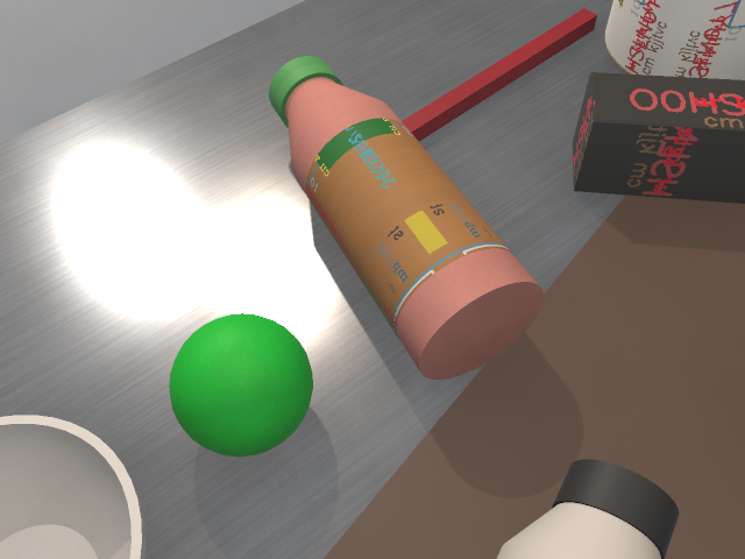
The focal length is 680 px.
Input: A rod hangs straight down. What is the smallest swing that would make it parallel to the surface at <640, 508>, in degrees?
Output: about 75 degrees
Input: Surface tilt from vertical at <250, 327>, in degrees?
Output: about 61 degrees
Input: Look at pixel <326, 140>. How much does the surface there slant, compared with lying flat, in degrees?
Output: about 32 degrees
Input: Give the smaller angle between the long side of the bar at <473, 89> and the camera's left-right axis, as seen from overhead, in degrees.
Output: about 40 degrees
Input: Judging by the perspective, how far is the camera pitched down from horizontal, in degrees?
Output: about 54 degrees
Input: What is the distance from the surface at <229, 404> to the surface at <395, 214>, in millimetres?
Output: about 79 mm
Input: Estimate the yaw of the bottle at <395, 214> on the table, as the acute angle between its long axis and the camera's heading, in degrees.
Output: about 24 degrees
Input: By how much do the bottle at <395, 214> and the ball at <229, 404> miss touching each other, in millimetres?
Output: about 29 mm
